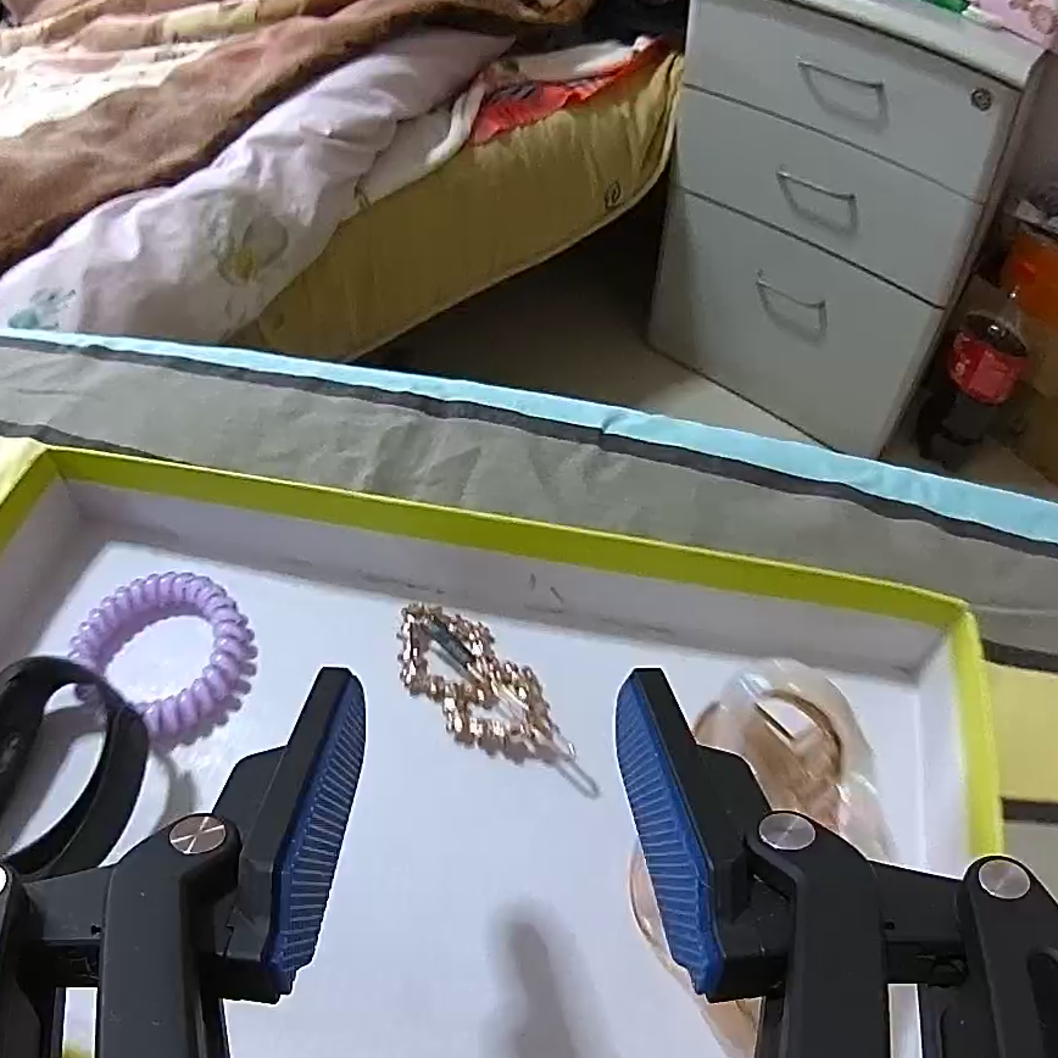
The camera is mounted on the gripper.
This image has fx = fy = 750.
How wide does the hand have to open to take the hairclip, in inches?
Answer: 1.0 inches
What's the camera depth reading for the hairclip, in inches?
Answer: 7.4 inches
